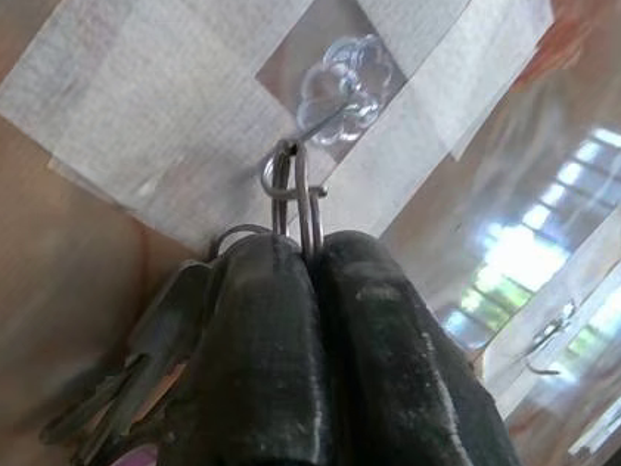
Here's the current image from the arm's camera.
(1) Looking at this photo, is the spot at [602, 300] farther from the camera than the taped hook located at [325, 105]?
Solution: yes
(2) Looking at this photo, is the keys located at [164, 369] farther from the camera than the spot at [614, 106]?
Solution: no
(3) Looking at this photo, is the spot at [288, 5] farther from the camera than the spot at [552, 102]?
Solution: no
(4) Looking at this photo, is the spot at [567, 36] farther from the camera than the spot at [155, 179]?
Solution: yes
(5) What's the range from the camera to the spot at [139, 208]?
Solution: approximately 9.9 cm
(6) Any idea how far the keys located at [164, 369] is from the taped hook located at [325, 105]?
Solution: approximately 6.0 cm
